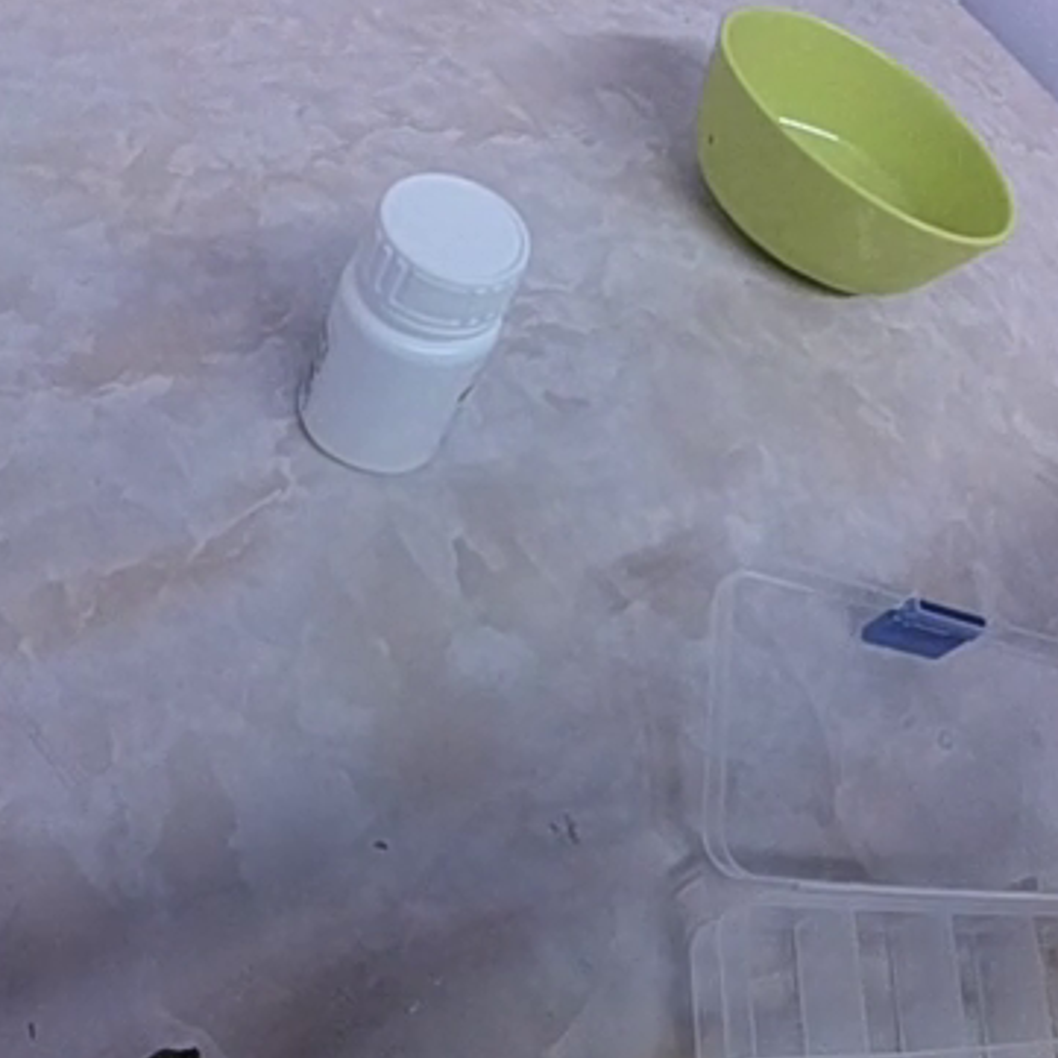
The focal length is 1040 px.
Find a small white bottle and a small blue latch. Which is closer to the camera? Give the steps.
Small white bottle: pixel (426, 288), depth ≈ 17.0 cm
Small blue latch: pixel (921, 628), depth ≈ 24.1 cm
Comparison: 17.0 < 24.1
Closer: small white bottle
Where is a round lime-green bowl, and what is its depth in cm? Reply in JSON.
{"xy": [836, 101], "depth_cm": 33.8}
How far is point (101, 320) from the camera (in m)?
0.198
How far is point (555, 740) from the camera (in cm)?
20.2
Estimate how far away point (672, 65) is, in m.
0.358
